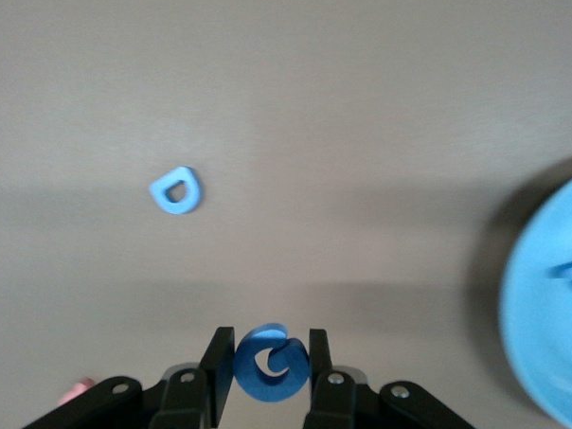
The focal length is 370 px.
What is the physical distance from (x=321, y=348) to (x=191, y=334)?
0.541 feet

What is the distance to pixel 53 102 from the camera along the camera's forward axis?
10.23 inches

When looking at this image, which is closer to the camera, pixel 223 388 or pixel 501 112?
pixel 223 388

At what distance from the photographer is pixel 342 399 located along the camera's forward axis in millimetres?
106

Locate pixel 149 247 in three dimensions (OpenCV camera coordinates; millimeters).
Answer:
(-100, 24, 269)

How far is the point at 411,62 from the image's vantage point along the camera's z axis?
23.7 centimetres

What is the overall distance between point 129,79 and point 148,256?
124mm

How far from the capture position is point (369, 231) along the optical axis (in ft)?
0.841

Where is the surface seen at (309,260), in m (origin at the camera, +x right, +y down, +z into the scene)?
(0.017, 0.033, 0.261)

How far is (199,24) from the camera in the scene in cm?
24.5

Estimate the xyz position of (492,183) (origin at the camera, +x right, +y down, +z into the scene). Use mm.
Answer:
(139, -21, 243)

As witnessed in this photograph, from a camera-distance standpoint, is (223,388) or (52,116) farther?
(52,116)

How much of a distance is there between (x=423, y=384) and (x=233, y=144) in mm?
221

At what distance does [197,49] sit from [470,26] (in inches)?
6.98

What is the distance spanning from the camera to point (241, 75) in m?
0.247

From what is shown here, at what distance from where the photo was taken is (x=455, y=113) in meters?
0.239

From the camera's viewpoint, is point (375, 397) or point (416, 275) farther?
point (416, 275)

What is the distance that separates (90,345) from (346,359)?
196 mm

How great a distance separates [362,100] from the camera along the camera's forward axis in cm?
24.2

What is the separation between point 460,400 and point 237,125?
25.5 cm

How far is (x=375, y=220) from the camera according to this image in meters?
0.256
